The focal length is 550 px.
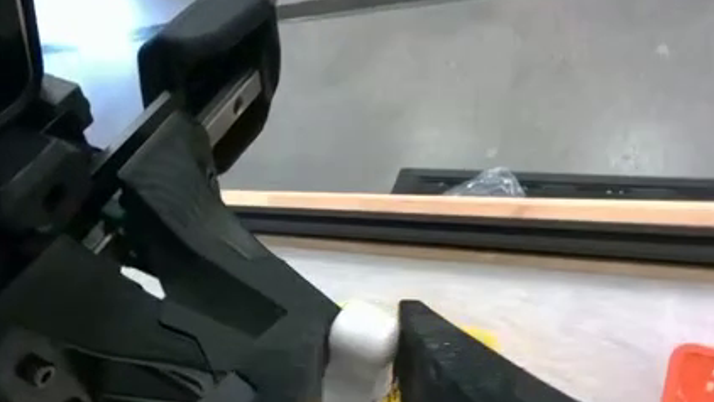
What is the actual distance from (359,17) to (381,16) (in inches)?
3.13

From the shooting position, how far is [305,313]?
3.77 inches

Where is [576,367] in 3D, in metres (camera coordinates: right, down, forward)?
(0.129, 0.099, 0.328)

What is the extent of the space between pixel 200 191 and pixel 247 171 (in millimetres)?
1599

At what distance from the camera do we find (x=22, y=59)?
0.402 feet

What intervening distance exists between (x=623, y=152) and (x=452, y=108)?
0.426 metres

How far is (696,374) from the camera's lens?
0.270 metres

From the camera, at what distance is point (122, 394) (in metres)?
0.127

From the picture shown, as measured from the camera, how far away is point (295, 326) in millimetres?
90

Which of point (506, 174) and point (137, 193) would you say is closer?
point (137, 193)

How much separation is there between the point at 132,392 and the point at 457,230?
288 mm

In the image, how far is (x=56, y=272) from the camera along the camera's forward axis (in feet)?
0.356

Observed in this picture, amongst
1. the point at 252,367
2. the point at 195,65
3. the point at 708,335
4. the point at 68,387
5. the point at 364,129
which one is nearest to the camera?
the point at 252,367

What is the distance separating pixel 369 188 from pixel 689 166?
2.303ft

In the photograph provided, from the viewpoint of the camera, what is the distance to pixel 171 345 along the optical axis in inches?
4.44

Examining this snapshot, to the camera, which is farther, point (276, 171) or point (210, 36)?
point (276, 171)

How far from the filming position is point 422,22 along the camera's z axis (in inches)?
65.59

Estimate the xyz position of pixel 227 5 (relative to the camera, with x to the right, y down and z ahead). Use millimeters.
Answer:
(-38, -57, 162)

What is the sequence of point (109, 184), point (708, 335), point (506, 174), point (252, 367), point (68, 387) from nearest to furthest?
point (252, 367) < point (68, 387) < point (109, 184) < point (708, 335) < point (506, 174)

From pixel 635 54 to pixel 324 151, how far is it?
2.615ft

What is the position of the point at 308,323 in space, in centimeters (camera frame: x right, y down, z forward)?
(-0.8, 2.1, 9.3)

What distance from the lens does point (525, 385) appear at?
0.072m

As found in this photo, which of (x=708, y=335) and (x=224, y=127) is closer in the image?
(x=224, y=127)
